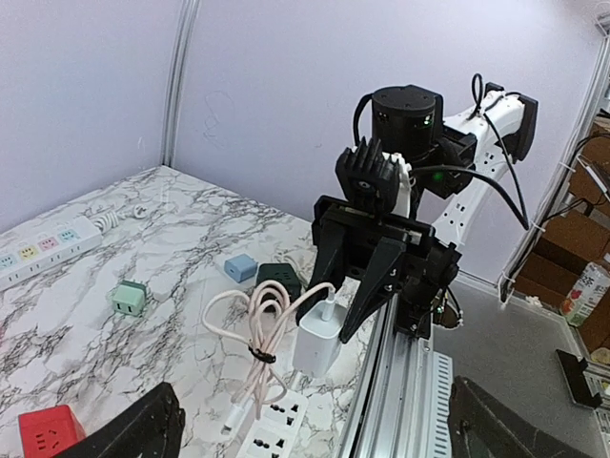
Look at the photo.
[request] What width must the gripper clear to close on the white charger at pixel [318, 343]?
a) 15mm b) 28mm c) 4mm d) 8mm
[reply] b)
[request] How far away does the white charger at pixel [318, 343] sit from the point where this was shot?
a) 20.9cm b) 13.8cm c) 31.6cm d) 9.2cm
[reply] a)
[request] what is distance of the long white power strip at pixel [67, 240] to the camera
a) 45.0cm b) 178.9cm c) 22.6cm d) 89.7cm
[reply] a)
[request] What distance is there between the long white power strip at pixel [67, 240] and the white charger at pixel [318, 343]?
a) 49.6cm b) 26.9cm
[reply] a)
